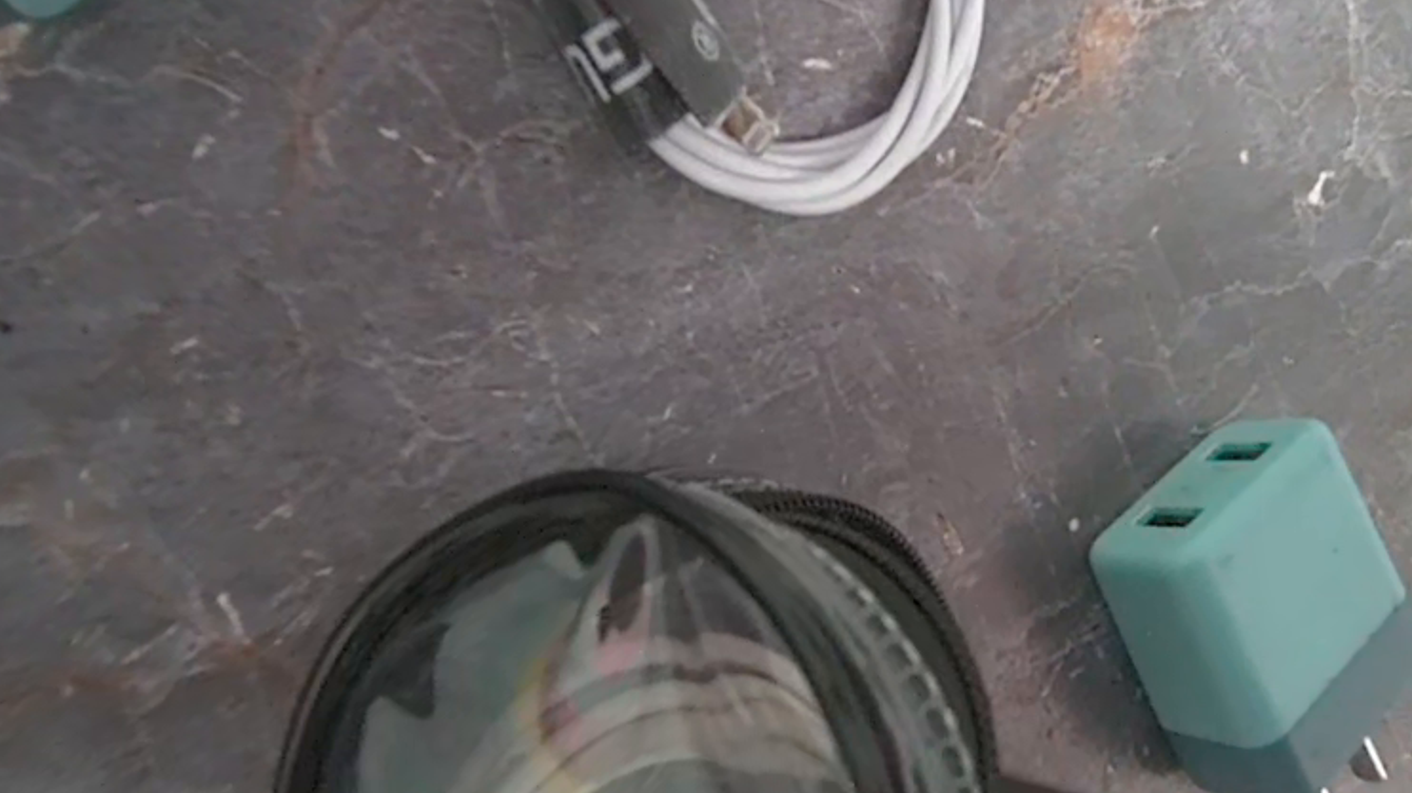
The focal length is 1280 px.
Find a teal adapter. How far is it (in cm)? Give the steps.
Position in the image: (1256, 598)
Opposite edges: (1144, 689), (1397, 573)
Apparent size = √((1397 − 1144)² + (689 − 573)²) = 278 px
True size ≈ 4.5 cm
Distance = focal length × true size / apparent size = 1280 × 4.5 / 278 = 20.7 cm
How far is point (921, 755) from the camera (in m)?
0.094
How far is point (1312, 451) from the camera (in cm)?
20.4
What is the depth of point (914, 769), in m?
0.092
